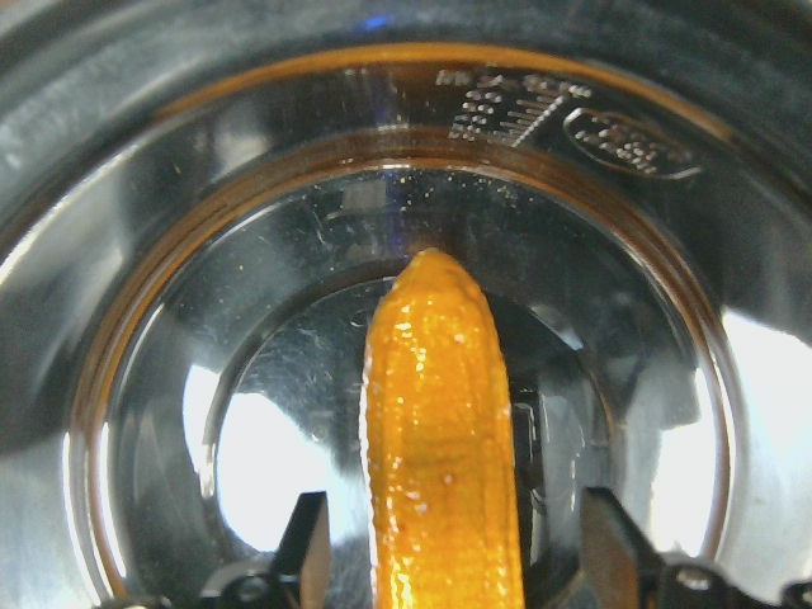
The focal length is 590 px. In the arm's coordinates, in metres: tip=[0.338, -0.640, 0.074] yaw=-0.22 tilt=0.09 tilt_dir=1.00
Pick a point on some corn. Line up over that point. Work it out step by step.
Corn: pixel (437, 433)
Spot straight below the gripper: (453, 520)
Gap right in the picture ~ -0.005 m
Gap up in the picture ~ 0.028 m
Picture right, in the arm's axes = (cos(yaw), sin(yaw)) = (cos(-0.22), sin(-0.22)) = (0.976, -0.218)
Picture up, in the arm's axes = (-sin(yaw), cos(yaw)) = (0.218, 0.976)
Move = gap right * picture right + gap up * picture up = -0.005 * (0.976, -0.218) + 0.028 * (0.218, 0.976) = (0.001, 0.028) m
New position = tip + move = (0.338, -0.640) + (0.001, 0.028) = (0.339, -0.612) m
Length of the move = sqrt(0.001**2 + 0.028**2) = 0.028 m
Already lined up (within 0.02 m)? 0.028 >= 0.02, so no
